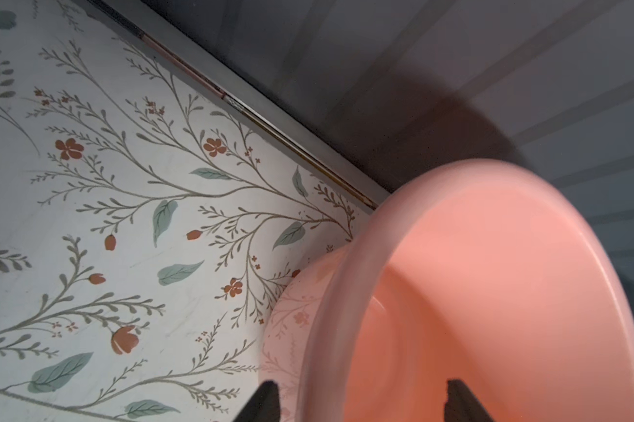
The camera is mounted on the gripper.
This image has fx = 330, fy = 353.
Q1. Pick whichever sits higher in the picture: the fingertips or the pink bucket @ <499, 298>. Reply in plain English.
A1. In the picture, the pink bucket @ <499, 298> appears higher than the fingertips.

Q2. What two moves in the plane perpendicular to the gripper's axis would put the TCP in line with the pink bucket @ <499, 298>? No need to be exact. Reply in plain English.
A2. In the tool frame, pointing the fingers straight at the pink bucket @ <499, 298> calls for a shift of 9cm right and 6cm down.

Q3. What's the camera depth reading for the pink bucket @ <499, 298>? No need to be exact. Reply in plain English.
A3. The estimated depth of the pink bucket @ <499, 298> from the camera is 22cm.

